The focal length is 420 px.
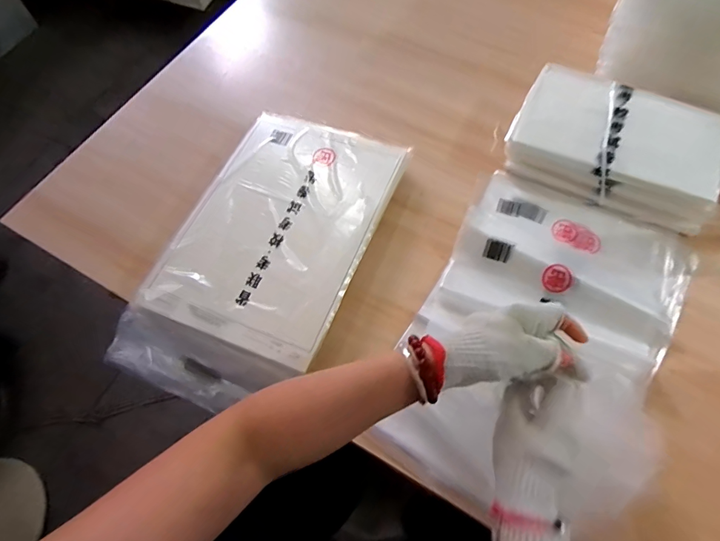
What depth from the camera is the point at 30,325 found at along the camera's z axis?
1446 mm

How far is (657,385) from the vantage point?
0.531 metres

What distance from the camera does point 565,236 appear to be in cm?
63.4

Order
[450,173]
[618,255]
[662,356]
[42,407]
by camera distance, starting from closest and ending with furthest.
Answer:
[662,356] < [618,255] < [450,173] < [42,407]

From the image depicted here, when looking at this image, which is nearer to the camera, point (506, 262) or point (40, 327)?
point (506, 262)

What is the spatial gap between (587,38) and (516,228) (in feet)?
1.781

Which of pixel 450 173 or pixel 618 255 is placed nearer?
pixel 618 255

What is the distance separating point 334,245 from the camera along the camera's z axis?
1.969ft

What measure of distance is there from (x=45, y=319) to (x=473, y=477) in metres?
1.543

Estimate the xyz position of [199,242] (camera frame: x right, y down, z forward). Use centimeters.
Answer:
(-23.9, -4.1, 62.5)

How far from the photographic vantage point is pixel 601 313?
571 mm

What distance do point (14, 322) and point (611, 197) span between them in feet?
5.910

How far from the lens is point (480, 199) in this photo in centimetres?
67.9

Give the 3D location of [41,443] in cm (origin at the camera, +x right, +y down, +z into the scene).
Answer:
(-101.2, 54.8, 133.4)

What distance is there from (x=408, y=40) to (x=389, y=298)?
1.977 ft

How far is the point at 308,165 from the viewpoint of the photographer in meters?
0.677

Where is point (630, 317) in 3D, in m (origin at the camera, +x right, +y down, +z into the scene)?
(0.361, 0.063, 0.560)

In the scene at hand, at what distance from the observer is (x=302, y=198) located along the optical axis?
0.648 meters

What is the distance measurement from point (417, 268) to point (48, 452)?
1405mm

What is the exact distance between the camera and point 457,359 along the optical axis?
34.9 cm

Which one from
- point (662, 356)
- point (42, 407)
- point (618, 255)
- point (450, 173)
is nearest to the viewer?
point (662, 356)

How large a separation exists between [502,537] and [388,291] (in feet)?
1.119

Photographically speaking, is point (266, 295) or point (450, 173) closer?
point (266, 295)
